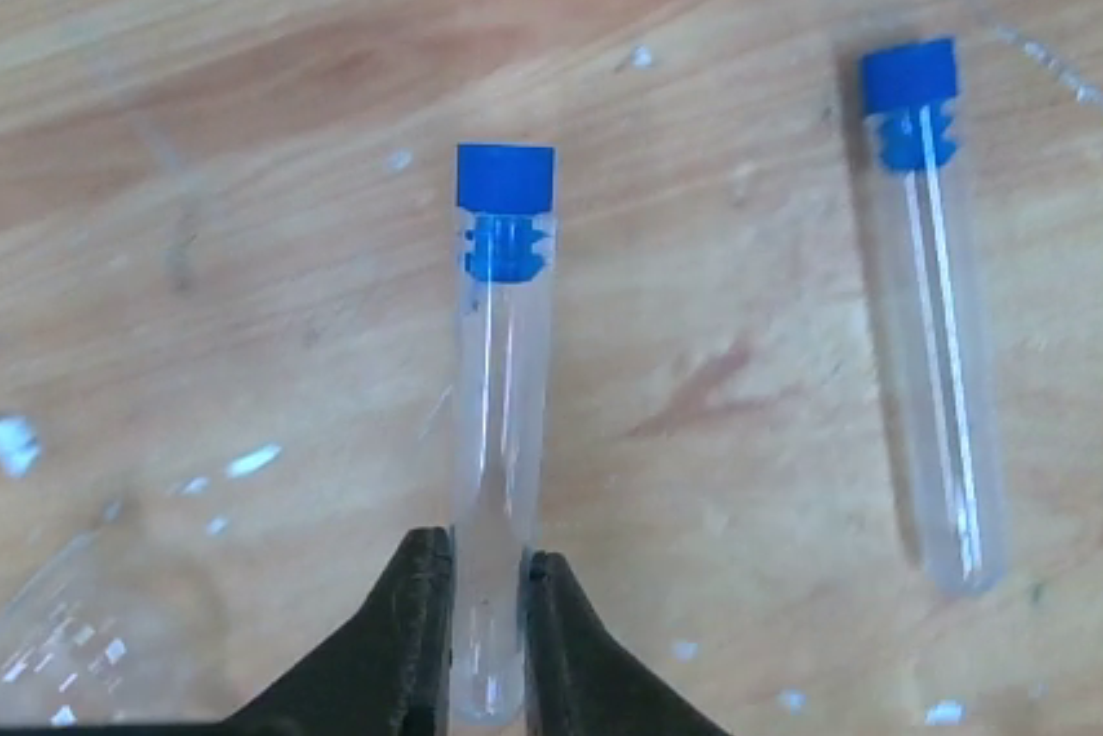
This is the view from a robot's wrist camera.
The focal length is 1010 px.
Query: how long the blue cap at [907, 76] in real life
Reply in plain English.
Result: Roughly 0.013 metres.
